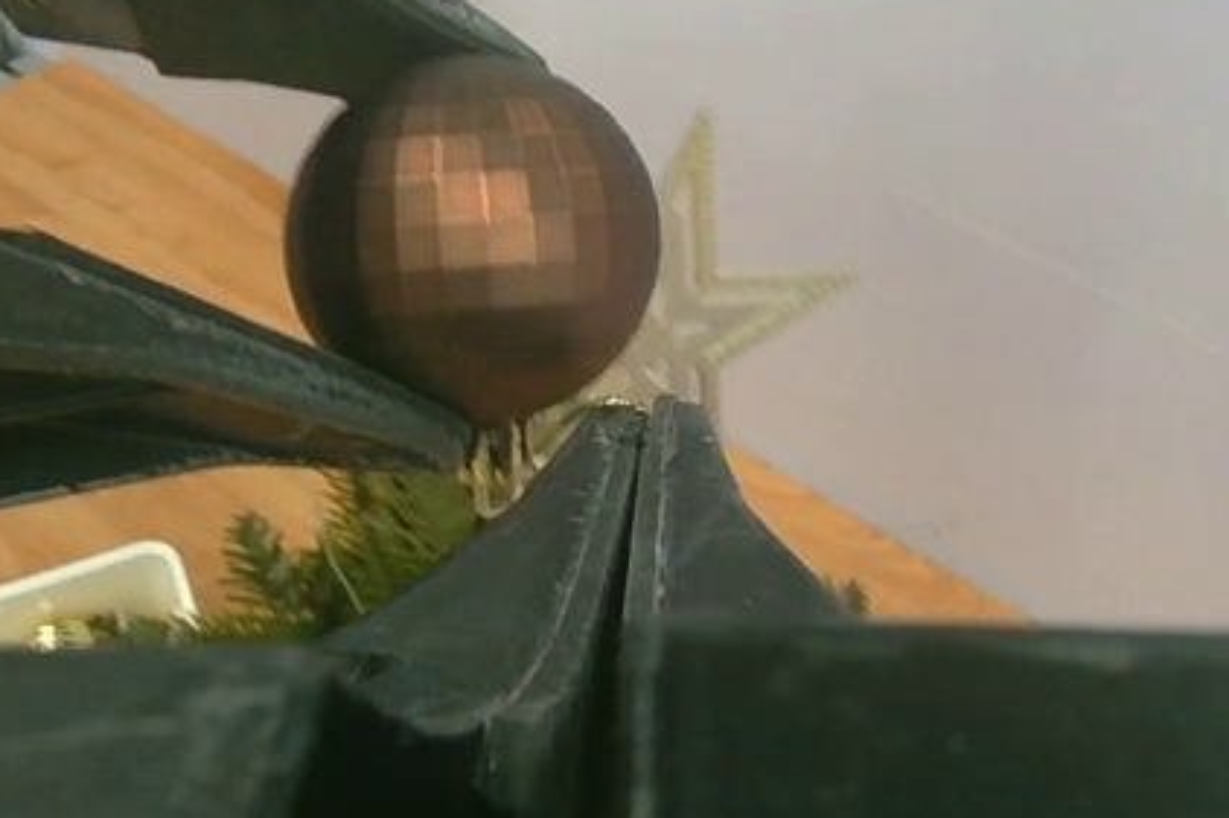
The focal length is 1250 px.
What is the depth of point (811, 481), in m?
0.787
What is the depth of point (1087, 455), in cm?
66.9
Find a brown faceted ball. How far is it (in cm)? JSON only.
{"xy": [476, 216], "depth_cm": 14.5}
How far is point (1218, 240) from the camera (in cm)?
57.0
